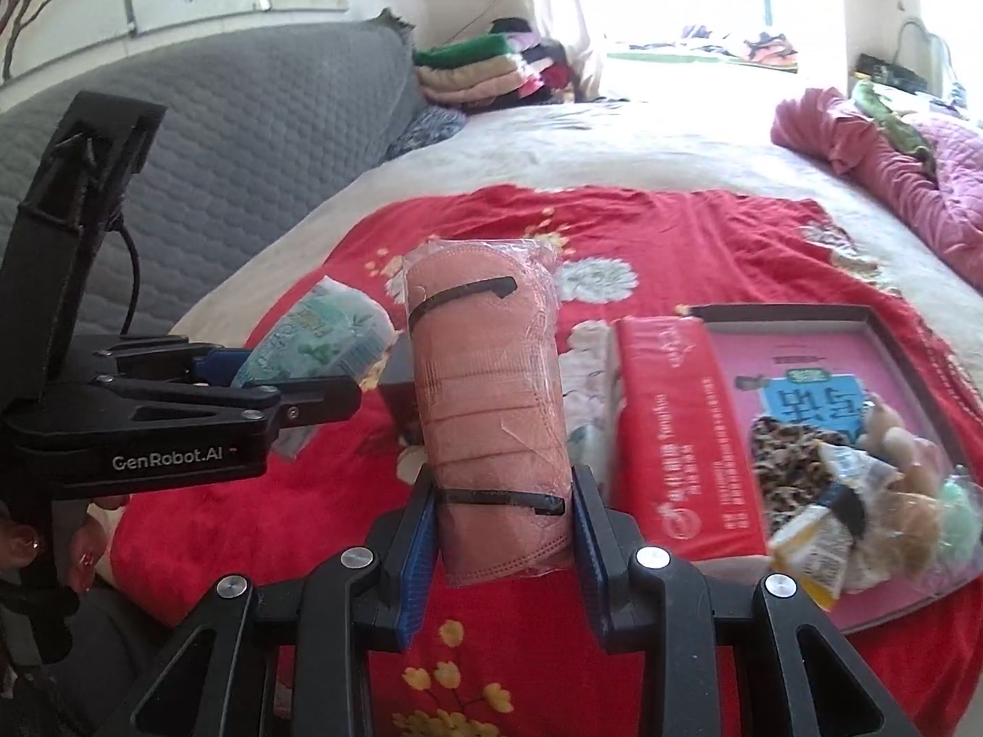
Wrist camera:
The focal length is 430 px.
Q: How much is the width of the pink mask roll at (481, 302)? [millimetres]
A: 37 millimetres.
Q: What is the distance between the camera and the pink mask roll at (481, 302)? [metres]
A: 0.111 metres.
